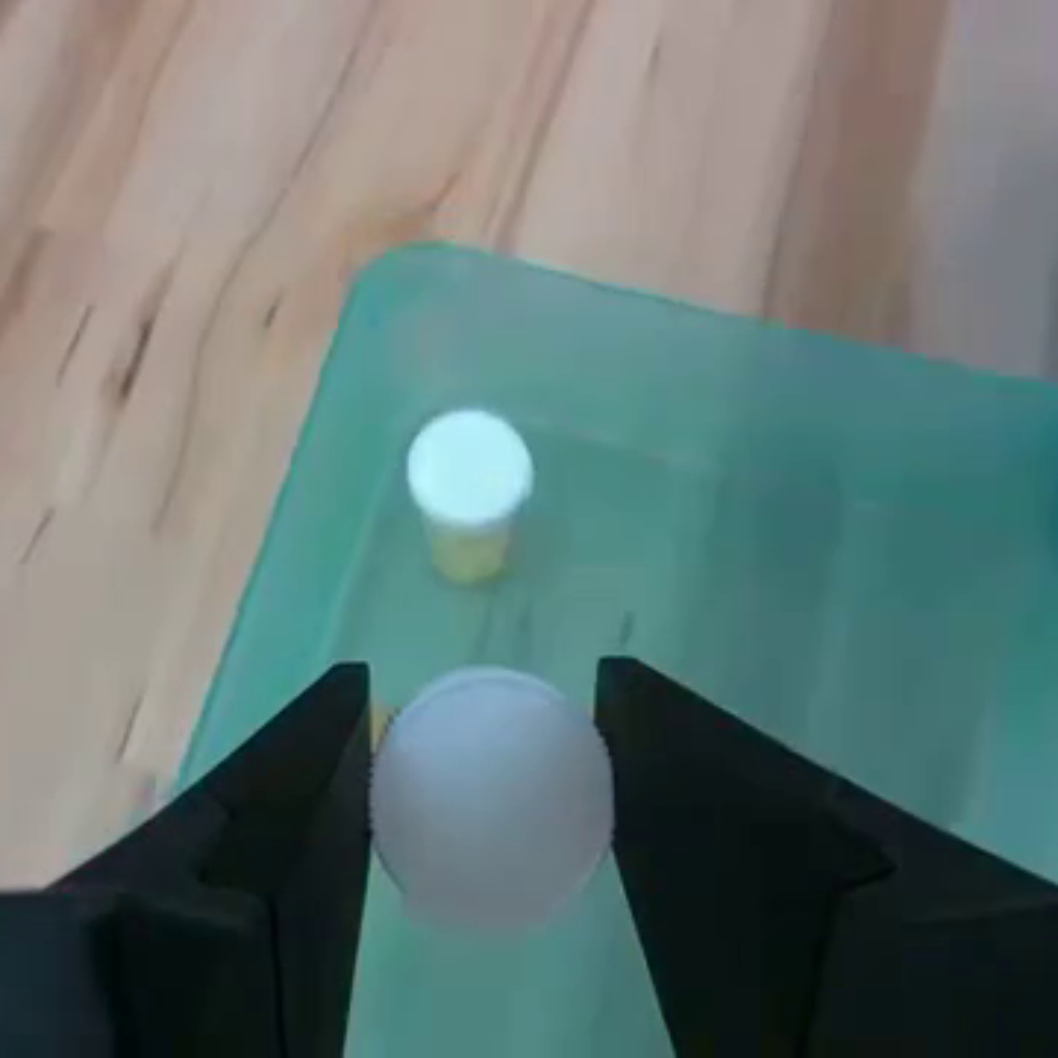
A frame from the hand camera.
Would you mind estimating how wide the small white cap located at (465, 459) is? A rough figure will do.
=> 3 centimeters
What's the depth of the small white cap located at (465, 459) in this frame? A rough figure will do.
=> 21 centimeters
